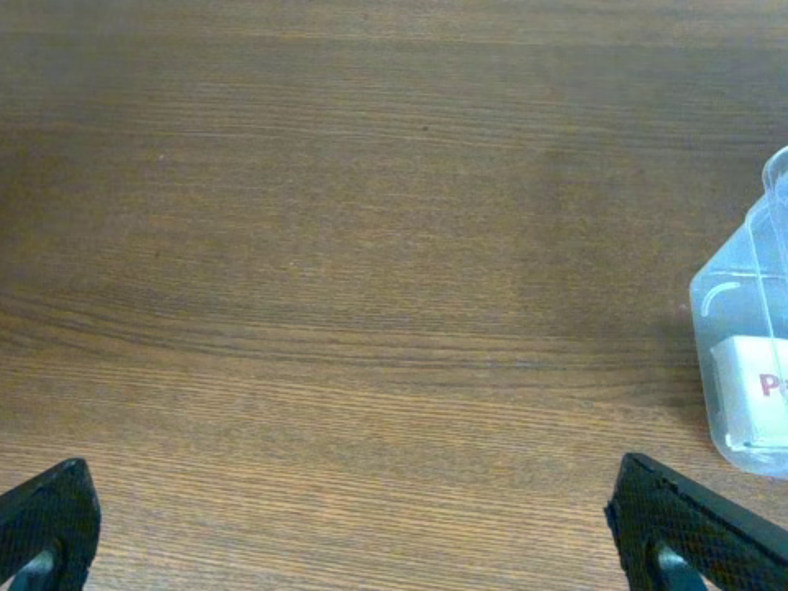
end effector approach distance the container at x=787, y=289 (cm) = 13
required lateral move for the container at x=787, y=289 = right
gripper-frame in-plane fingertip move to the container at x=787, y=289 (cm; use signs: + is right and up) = 18, -2
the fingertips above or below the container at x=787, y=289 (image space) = below
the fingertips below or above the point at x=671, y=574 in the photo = above
